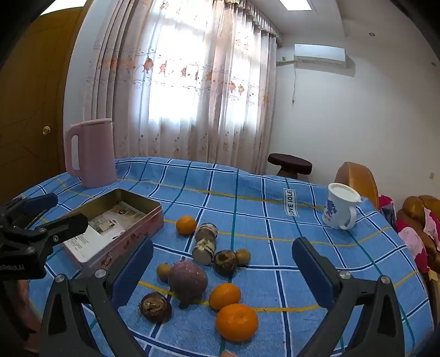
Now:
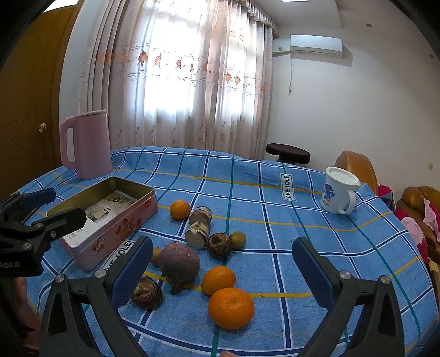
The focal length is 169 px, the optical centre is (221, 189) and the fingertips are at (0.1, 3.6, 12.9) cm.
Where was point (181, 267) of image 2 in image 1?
[190, 284]
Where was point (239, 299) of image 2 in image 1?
[245, 314]
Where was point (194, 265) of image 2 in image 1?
[202, 282]
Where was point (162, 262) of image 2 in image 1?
[172, 279]
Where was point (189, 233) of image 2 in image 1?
[197, 251]
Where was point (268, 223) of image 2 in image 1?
[271, 239]
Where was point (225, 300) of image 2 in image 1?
[233, 316]
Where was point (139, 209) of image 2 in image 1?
[147, 224]
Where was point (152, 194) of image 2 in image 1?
[159, 208]
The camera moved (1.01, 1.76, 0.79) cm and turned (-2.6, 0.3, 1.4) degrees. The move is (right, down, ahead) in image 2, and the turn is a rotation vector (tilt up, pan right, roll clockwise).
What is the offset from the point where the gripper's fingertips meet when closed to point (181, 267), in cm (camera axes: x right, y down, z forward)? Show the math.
In image 1: (190, 284)
Lens distortion: significant, but it mostly cancels in the depth
With the camera's turn undone = (190, 284) rotated by (2.6, -0.3, -1.4) degrees = (192, 275)
Shift in x = 192 - 181 = 11 px
Pixels from centre = 192 - 221 = -29 px
Depth = (focal length · move right - pixels from centre · move ahead) / shift = (169 · 1.01 - (-29) · 0.79) / 11 = (170.69 - (-22.91)) / 11 = 193.6 / 11 = 17.6 cm
Right of the camera ≈ -4.7 cm
Down from the camera ≈ 9.0 cm
Offset = (right, down, depth) - fingertips = (-4.7, 9.0, 17.6) - (0.1, 3.6, 12.9) = (-4.8, 5.4, 4.7) cm
Between the fingers? no
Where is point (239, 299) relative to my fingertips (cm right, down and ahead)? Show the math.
In image 1: (245, 314)
Lens distortion: too large to triangulate
Depth by eye ≈ 13.8 cm
Right of the camera ≈ 1.7 cm
Down from the camera ≈ 10.7 cm
Offset = (right, down, depth) - fingertips = (1.7, 10.7, 13.8) - (0.1, 3.6, 12.9) = (1.6, 7.1, 0.9) cm
Between the fingers? no
